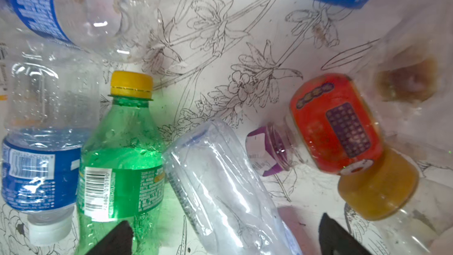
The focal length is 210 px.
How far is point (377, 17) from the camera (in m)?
0.139
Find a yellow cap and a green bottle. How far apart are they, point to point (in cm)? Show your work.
Yellow cap: pixel (130, 84), depth ≈ 15.1 cm
Green bottle: pixel (121, 172), depth ≈ 14.0 cm
Offset across the image ≈ 5.7 cm
Depth offset = 15.1 - 14.0 = 1.1 cm
Total distance = sqrt(offset across the image^2 + depth offset^2) = sqrt(5.7^2 + 1.1^2) = 5.8 cm
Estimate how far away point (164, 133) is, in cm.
19.0
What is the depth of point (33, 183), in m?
0.153
